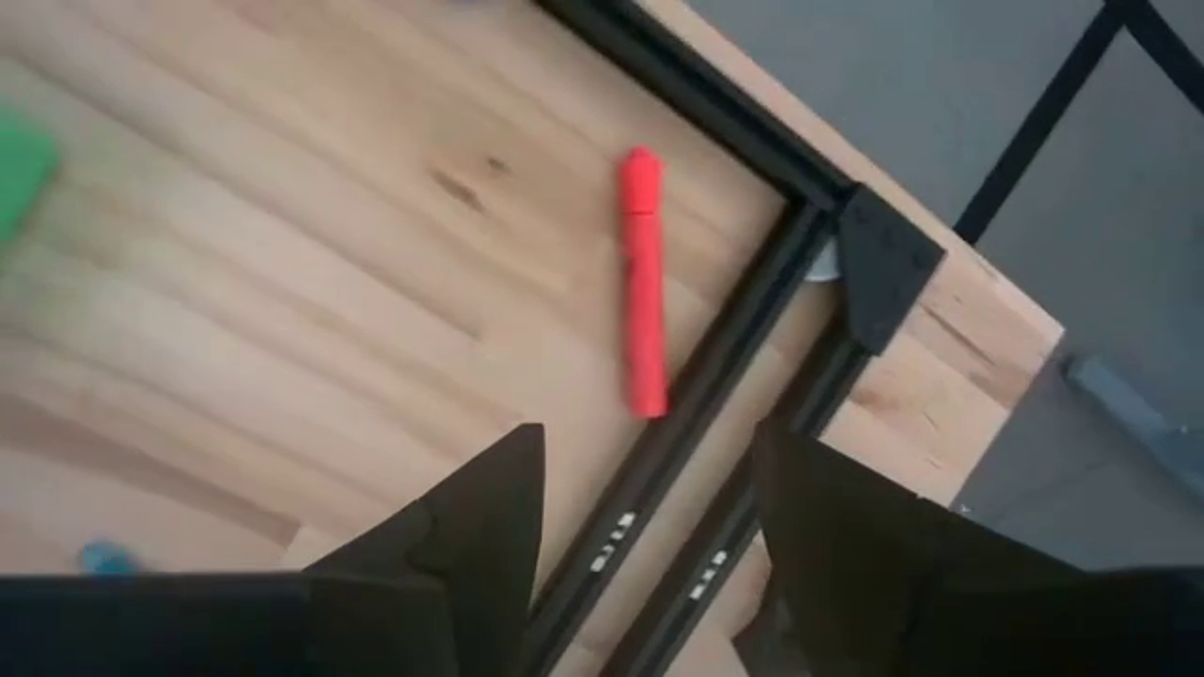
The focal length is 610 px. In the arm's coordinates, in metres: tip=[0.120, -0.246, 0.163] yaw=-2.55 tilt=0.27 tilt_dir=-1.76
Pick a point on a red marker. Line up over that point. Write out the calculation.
Red marker: pixel (642, 283)
Going straight down, the gripper lands at: (543, 319)
Offset right in the picture ~ 0.043 m
Offset up in the picture ~ 0.017 m
Picture right, in the arm's axes = (cos(yaw), sin(yaw)) = (cos(-2.55), sin(-2.55)) = (-0.830, -0.558)
Picture up, in the arm's axes = (-sin(yaw), cos(yaw)) = (0.558, -0.830)
Move = offset right * picture right + offset up * picture up = 0.043 * (-0.830, -0.558) + 0.017 * (0.558, -0.830) = (-0.026, -0.038) m
Target = tip + move = (0.120, -0.246) + (-0.026, -0.038) = (0.094, -0.284) m
Distance to move = sqrt((-0.026)**2 + (-0.038)**2) = 0.046 m
Lined up already (within 0.02 m)? 0.046 >= 0.02, so no
